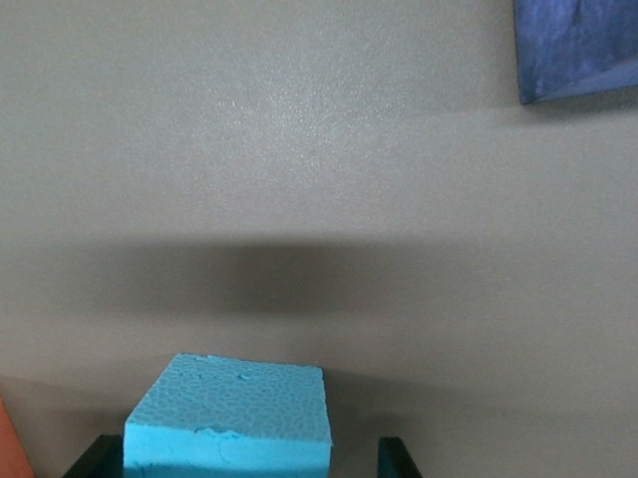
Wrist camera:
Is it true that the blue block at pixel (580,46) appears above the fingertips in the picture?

Yes.

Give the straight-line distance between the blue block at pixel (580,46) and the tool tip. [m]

0.166m.

